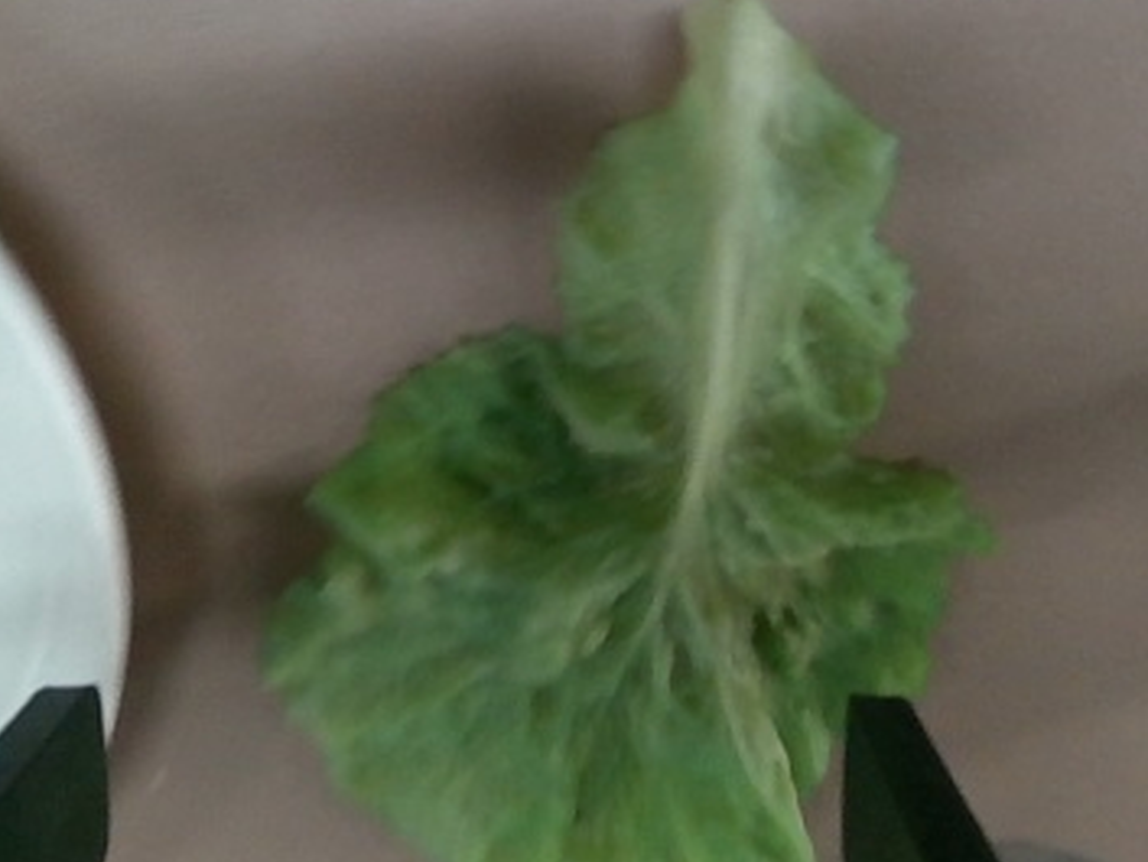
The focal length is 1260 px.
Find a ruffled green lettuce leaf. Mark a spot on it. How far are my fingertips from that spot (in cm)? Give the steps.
Where the fingertips would meet: at (487, 727), depth ≈ 16.4 cm
Ruffled green lettuce leaf: at (645, 593), depth ≈ 21.8 cm
Ahead = object depth − fingertip depth = 21.8 − 16.4 = 5.4 cm
Right of the fingertips ≈ 2.4 cm
Down from the fingertips ≈ -0.4 cm
Total distance = √(ahead² + right² + down²) = √(5.4² + 2.4² + (-0.4)²) = 5.9 cm
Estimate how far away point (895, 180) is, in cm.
21.9
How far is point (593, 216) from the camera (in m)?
0.21
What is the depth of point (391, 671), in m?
0.23
